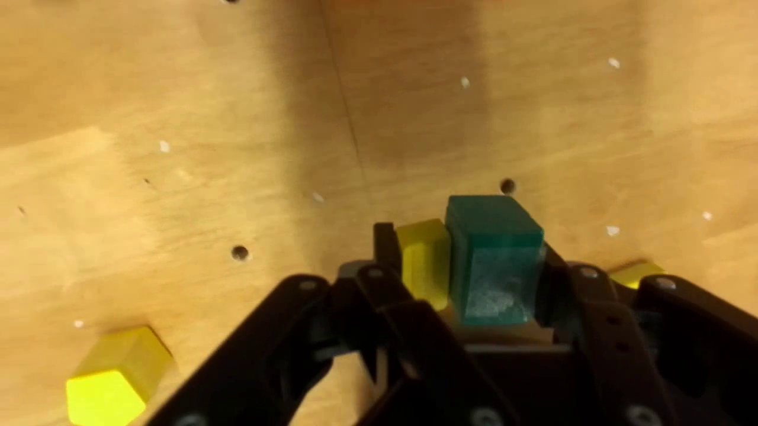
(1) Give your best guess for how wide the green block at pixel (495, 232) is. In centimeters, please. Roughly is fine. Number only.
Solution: 3
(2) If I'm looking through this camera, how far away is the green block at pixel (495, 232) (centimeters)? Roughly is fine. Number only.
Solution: 13
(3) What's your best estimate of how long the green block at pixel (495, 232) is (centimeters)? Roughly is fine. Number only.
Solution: 5
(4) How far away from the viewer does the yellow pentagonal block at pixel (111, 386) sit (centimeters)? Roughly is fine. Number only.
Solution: 22
